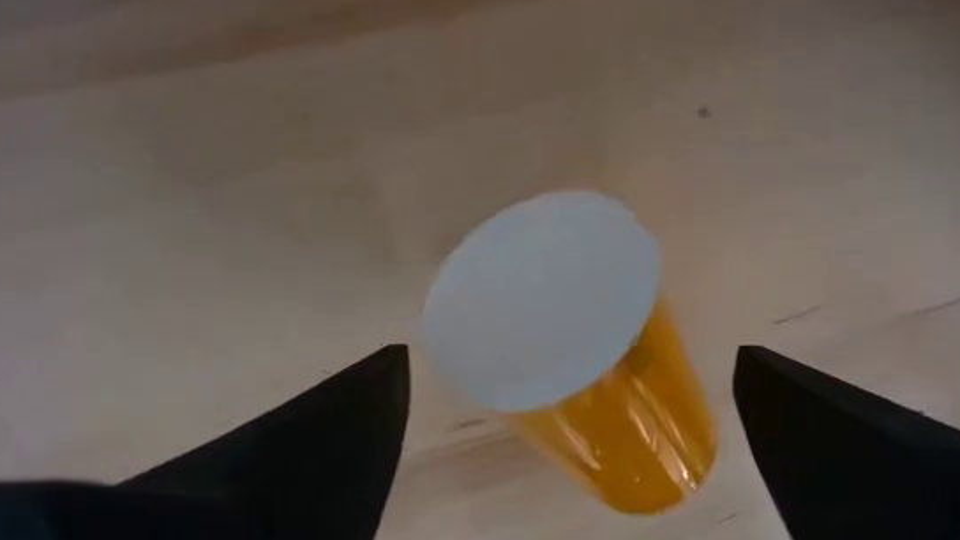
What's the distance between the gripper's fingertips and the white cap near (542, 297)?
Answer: 1.9 centimeters
